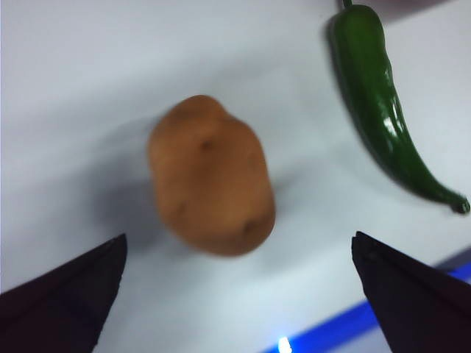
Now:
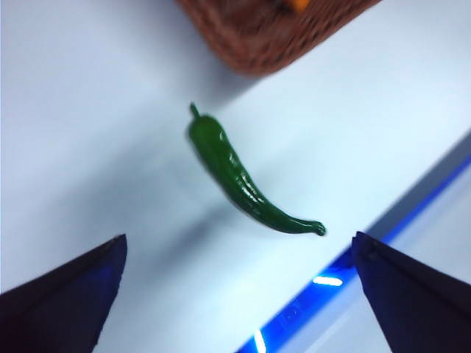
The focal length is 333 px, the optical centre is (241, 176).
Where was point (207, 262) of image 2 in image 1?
[305, 202]
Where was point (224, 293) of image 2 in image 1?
[316, 245]
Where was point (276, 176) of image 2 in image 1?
[418, 121]
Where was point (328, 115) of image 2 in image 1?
out of view
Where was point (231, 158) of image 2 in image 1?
[386, 73]
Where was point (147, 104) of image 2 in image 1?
out of view
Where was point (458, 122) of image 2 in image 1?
out of view
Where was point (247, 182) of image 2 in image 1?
[392, 112]
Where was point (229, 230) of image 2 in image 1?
[342, 171]
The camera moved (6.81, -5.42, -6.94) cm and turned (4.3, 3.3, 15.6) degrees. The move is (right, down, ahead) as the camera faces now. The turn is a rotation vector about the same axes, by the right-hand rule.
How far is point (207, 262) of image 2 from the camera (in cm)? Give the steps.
Same point in image 1: (305, 202)
Lens distortion: small
Corrected for the turn = (305, 202) rotated by (-4.3, -3.3, -15.6) degrees = (294, 211)
Disparity in x = 294 − 207 = 87 px
Pixels from centre = 294 − 241 = 53 px
Depth = (focal length × move right − pixels from centre × move ahead) / disparity = (333 × 6.81 − 53 × (-6.94)) / 87 = (2267.73 − (-367.82)) / 87 = 2635.55 / 87 = 30.3 cm
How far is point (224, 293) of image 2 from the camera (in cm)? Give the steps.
Same point in image 1: (316, 245)
Lens distortion: small
Corrected for the turn = (316, 245) rotated by (-4.3, -3.3, -15.6) degrees = (316, 250)
Disparity in x = 316 − 224 = 92 px
Pixels from centre = 316 − 241 = 75 px
Depth = (focal length × move right − pixels from centre × move ahead) / disparity = (333 × 6.81 − 75 × (-6.94)) / 92 = (2267.73 − (-520.5)) / 92 = 2788.23 / 92 = 30.3 cm
